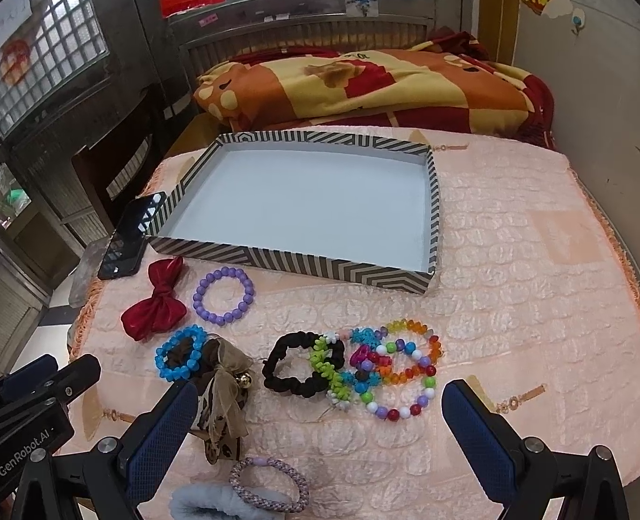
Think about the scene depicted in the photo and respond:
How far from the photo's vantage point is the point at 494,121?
0.407 m

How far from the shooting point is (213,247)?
286 millimetres

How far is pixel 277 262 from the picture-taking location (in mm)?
284

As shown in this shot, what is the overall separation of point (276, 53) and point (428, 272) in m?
0.629

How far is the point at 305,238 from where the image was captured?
32.1 cm

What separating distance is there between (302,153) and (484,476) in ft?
1.428

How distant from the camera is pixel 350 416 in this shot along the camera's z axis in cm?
20.3

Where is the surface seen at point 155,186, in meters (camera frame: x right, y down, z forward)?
(-0.277, -0.135, 0.429)

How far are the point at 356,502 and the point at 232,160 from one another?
0.478m

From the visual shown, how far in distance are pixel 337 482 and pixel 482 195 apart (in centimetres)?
38.8

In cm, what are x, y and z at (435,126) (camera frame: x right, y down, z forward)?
(19.6, -23.5, 43.6)

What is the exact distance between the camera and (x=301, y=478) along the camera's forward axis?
0.169 metres

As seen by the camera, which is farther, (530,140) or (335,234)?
(530,140)

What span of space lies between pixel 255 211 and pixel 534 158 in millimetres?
483

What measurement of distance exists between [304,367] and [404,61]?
1.834 feet

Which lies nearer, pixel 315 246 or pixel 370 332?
pixel 370 332

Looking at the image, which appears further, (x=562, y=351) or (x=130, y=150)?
(x=130, y=150)

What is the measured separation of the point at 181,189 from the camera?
1.216ft

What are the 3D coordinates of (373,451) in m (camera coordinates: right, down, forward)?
(0.042, 0.145, 0.184)

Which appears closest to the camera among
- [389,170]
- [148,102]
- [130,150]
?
[389,170]

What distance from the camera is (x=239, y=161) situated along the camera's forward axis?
0.438m

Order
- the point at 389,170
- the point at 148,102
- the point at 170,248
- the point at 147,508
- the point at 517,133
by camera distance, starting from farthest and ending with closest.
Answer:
the point at 148,102 → the point at 517,133 → the point at 389,170 → the point at 170,248 → the point at 147,508

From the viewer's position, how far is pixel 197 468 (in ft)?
0.586
